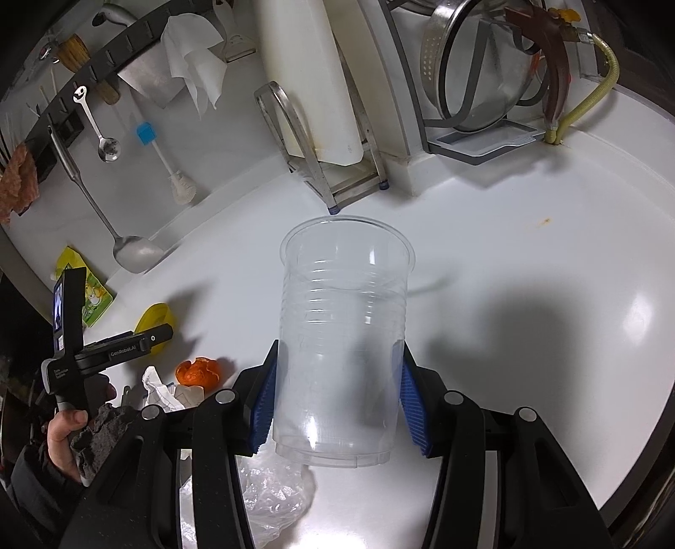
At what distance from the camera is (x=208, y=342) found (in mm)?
232

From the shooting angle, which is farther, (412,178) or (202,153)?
(202,153)

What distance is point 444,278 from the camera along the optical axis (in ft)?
0.63

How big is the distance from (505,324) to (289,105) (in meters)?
0.26

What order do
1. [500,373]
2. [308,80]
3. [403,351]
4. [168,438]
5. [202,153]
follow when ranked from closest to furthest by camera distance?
1. [168,438]
2. [403,351]
3. [500,373]
4. [308,80]
5. [202,153]

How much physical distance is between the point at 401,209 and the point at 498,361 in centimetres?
18.6

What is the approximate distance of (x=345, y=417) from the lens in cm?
8.7

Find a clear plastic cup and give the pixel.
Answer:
[341, 338]

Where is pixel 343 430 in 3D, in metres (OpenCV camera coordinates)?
(0.001, 0.052, 0.085)

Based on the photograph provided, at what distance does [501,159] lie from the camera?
0.27m

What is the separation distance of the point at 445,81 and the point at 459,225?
5.24 inches

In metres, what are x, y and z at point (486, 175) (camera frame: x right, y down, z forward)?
(0.180, -0.138, 0.258)

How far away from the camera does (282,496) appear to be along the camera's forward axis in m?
0.12

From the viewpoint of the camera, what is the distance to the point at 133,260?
0.37m

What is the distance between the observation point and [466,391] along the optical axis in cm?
13.3

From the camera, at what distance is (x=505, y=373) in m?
0.13

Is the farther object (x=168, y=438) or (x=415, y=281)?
(x=415, y=281)

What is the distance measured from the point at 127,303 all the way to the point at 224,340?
0.34m
